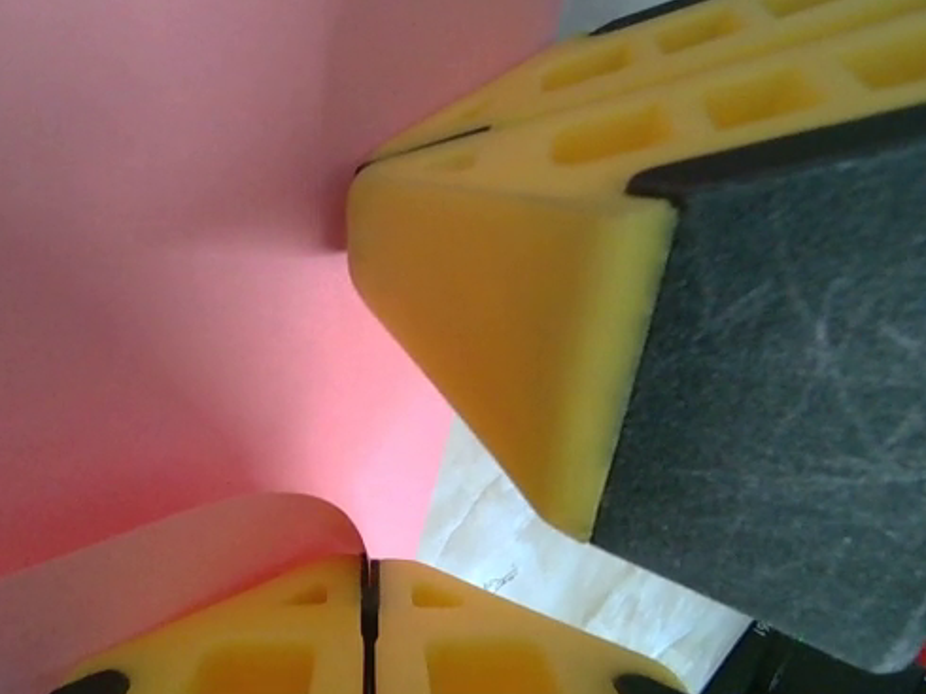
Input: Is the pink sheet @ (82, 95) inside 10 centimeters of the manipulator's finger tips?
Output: Yes
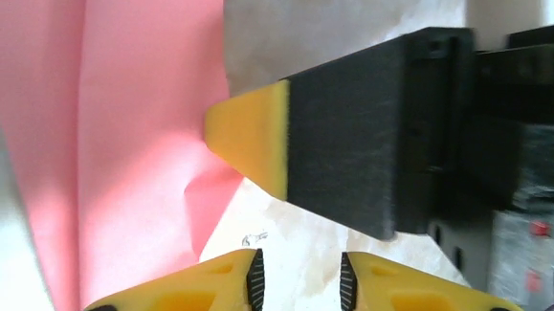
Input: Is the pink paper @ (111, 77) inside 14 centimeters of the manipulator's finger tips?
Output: Yes
